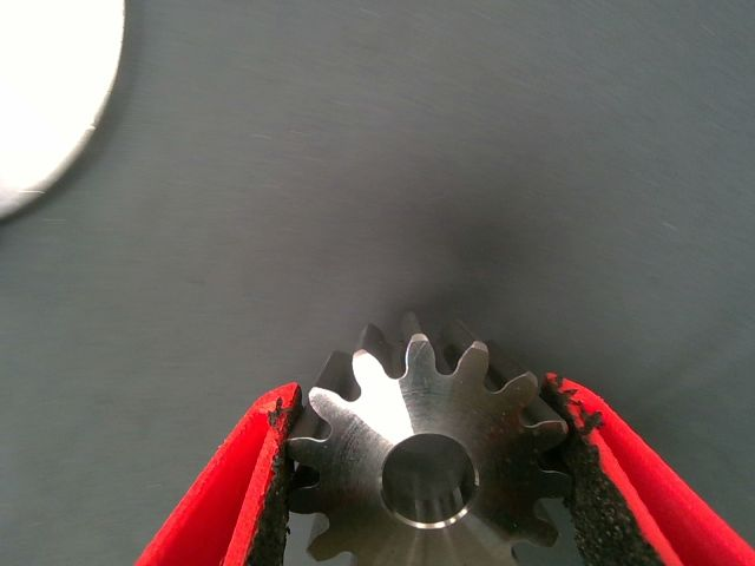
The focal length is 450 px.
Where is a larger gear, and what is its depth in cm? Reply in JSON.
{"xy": [431, 460], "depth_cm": 8.0}
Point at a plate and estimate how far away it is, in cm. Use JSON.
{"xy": [47, 94], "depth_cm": 12.9}
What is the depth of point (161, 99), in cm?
14.2
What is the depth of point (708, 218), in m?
0.16
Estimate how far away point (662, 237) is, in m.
0.16
